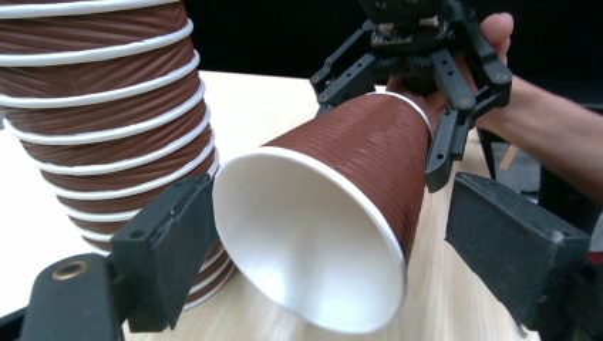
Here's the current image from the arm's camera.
Input: Estimate how far from the lens pixel 68,124 is. [mm] Return JSON.
Output: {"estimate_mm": 118}
Input: Between pixel 165,218 and pixel 53,19, which is nearer the lens? Return JSON.
Output: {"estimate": "pixel 165,218"}
Input: Checking: how far is pixel 174,306 from my camera right now, in mm? Return JSON.
Output: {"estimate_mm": 74}
Input: depth from camera for pixel 313,307
[mm] Return JSON.
Output: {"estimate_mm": 124}
Input: What's the camera depth reading for pixel 467,57, in mm? Return JSON.
Output: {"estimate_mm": 186}
Input: Quick one: depth of pixel 162,216, in mm? Return JSON.
Output: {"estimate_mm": 74}
